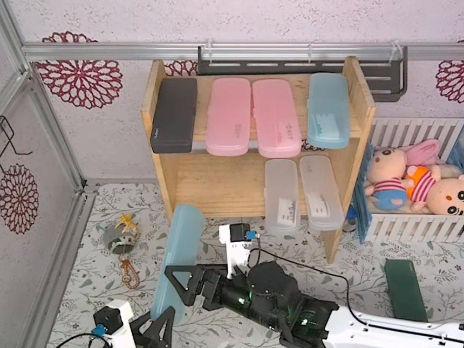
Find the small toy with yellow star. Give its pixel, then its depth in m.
(123, 238), 1.027 m
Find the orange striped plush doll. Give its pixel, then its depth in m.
(442, 189), 1.027 m
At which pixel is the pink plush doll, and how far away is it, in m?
(389, 168), 1.064 m
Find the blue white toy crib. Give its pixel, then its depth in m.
(459, 145), 1.166 m
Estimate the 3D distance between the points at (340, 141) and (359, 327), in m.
0.31
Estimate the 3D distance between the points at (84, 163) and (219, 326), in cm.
67.9
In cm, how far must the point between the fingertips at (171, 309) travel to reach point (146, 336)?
7.9
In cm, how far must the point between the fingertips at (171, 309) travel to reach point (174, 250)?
10.5
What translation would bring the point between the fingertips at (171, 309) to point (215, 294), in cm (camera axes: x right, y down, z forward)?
8.3, -3.8, -6.0
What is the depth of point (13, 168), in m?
0.95
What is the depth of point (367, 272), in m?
1.04
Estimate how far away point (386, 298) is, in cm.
98.7
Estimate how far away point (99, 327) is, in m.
0.57
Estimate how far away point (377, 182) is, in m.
1.08
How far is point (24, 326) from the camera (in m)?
0.99
